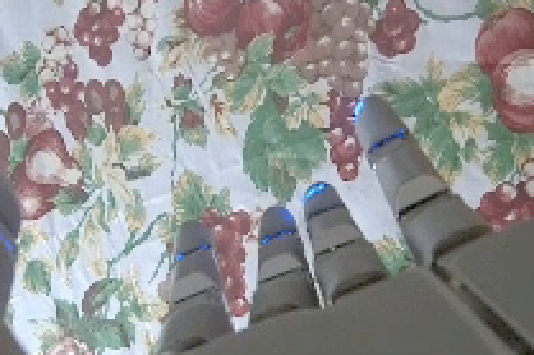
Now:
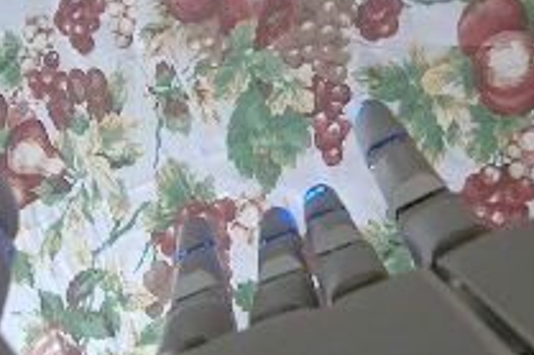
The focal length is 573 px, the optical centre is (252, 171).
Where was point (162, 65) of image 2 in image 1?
[179, 77]
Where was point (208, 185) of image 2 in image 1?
[223, 197]
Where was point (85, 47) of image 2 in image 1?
[103, 58]
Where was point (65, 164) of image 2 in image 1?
[82, 174]
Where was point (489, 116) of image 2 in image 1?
[506, 133]
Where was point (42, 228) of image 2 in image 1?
[58, 237]
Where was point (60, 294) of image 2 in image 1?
[75, 303]
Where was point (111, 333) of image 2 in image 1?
[126, 343]
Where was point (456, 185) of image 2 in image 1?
[470, 200]
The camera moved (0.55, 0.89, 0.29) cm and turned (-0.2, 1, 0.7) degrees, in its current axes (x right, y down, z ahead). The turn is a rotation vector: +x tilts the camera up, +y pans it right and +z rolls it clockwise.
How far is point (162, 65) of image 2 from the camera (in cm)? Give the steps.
Match in image 1: (179, 77)
Lens distortion: small, but non-square pixels can throw off triangulation
Estimated depth: about 54.3 cm
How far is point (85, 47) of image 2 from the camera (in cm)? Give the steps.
Match in image 1: (103, 58)
Lens distortion: small, but non-square pixels can throw off triangulation
Estimated depth: about 56.7 cm
